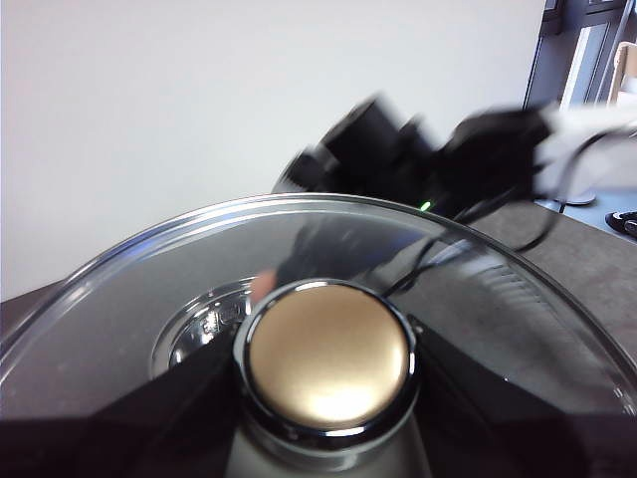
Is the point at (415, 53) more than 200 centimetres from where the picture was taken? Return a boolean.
False
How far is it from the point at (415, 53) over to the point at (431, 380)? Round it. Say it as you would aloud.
One hundred twenty-one centimetres
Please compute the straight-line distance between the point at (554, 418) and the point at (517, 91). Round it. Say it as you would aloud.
One hundred seventy-eight centimetres
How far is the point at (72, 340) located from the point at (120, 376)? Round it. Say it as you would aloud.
Two centimetres
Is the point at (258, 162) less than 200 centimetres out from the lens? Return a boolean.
True
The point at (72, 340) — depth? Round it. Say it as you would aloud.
Sixteen centimetres
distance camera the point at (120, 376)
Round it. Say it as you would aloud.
Sixteen centimetres
